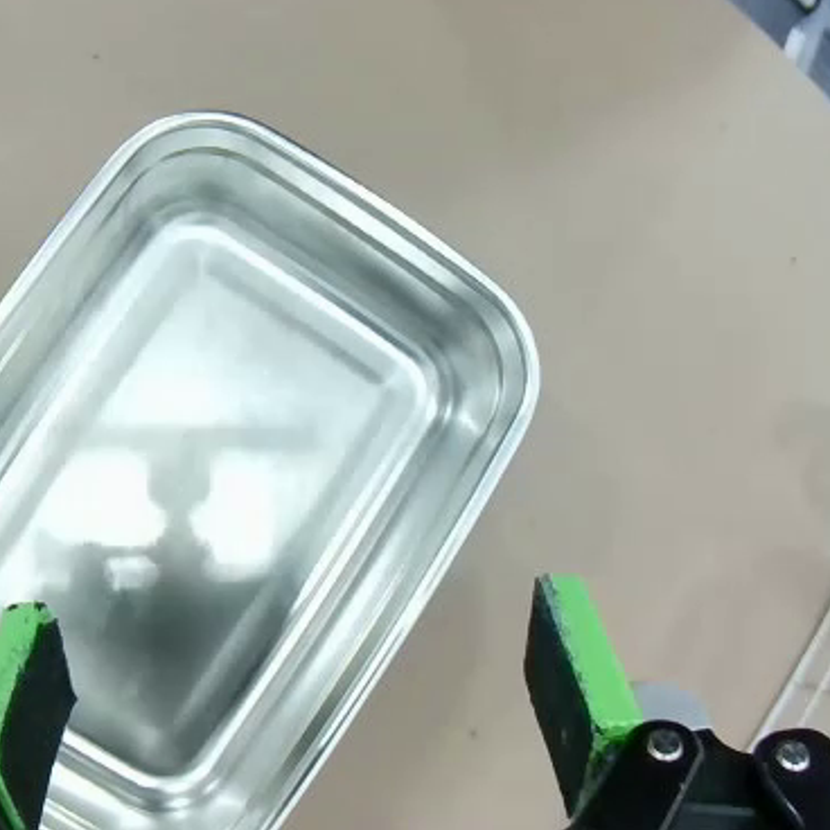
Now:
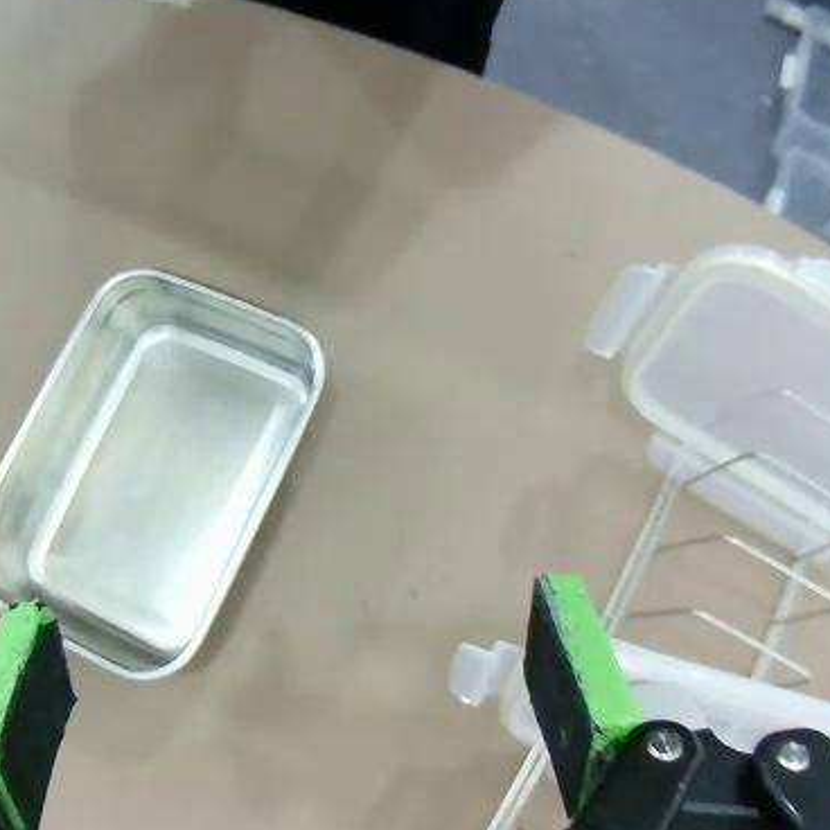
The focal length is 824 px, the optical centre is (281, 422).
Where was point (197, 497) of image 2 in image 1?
[229, 533]
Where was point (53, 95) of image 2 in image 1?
out of view
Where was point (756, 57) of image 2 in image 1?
[759, 19]
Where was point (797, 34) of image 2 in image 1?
[803, 10]
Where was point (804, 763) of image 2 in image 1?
on the gripper
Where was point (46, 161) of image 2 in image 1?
out of view
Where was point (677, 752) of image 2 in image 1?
on the gripper
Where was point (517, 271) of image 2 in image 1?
[731, 260]
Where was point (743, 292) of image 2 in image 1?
out of view
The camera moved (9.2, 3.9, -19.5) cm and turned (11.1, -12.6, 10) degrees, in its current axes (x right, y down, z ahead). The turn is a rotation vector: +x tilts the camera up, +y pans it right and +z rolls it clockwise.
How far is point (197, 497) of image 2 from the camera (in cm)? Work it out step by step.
Same point in image 1: (229, 533)
Lens distortion: small
With the camera's turn undone = (229, 533) rotated by (-11.1, 12.6, -10) degrees = (449, 696)
Shift in x = 449 - 197 = 252 px
Pixels from centre = 449 - 281 = 168 px
Depth = (focal length * move right - pixels from centre * move ahead) / shift = (824 * 9.2 - 168 * (-19.5)) / 252 = (7580.8 - (-3276)) / 252 = 10856.8 / 252 = 43.1 cm
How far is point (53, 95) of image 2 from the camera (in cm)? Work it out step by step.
Same point in image 1: out of view, so can't triangulate
Estimated depth ~ 52.0 cm
